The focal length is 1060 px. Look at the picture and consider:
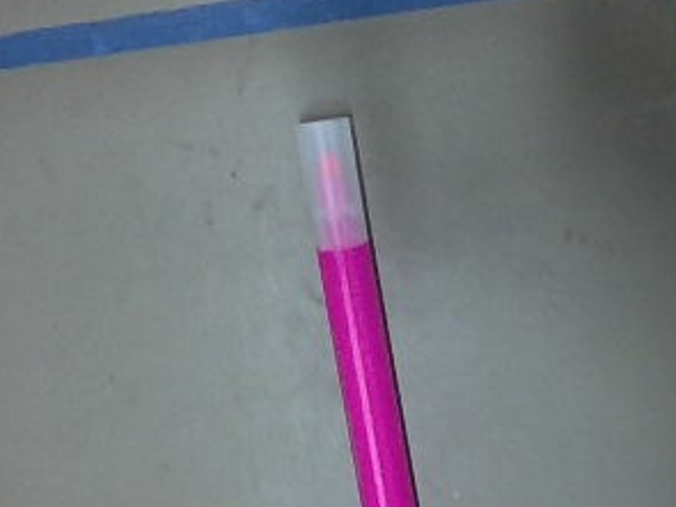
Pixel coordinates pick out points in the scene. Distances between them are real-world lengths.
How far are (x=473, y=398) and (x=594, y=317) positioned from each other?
0.043 m

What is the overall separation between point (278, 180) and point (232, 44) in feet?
0.133

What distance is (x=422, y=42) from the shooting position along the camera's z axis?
298mm

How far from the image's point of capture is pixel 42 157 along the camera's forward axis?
31.9cm

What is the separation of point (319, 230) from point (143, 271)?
5.6cm

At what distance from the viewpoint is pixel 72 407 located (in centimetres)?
33.2

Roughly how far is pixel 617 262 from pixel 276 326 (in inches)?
4.02

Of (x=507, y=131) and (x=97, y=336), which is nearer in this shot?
(x=507, y=131)

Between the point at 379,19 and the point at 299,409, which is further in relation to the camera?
the point at 299,409

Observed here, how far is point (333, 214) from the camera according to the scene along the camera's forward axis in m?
0.304

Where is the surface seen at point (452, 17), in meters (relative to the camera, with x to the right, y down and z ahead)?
(0.032, -0.066, 0.295)

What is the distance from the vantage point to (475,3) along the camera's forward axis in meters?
0.294

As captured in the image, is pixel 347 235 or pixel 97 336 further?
pixel 97 336

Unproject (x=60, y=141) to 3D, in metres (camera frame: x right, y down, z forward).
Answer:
(-0.081, -0.033, 0.317)

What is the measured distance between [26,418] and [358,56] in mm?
151

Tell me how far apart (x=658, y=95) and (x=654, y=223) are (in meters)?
0.036

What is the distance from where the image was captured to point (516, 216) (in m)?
0.303

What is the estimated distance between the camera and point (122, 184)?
1.041 ft

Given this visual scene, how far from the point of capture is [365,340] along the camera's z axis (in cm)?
30.7

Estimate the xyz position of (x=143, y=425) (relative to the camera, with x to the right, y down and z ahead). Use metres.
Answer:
(-0.059, 0.052, 0.330)

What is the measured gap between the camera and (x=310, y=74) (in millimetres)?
304
